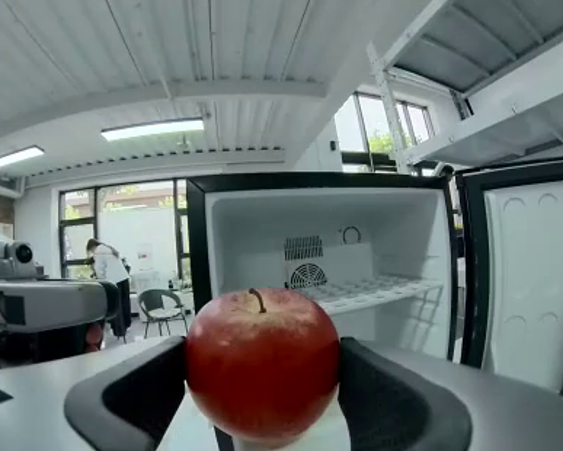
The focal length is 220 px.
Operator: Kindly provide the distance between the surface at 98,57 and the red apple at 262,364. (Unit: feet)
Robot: 8.0 ft
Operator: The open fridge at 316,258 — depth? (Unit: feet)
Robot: 1.6 ft
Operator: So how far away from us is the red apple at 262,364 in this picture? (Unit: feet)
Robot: 0.3 ft
